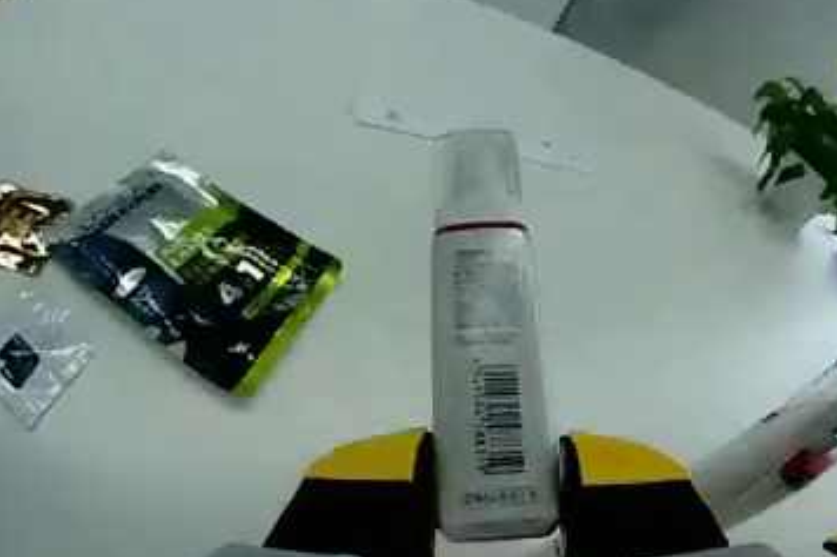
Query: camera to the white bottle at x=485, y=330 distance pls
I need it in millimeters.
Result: 119
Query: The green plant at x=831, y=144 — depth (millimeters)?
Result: 772
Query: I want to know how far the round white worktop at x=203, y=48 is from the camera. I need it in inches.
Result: 16.7
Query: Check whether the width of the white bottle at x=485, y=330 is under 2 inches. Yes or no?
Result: yes
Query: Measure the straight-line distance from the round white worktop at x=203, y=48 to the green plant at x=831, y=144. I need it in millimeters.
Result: 989
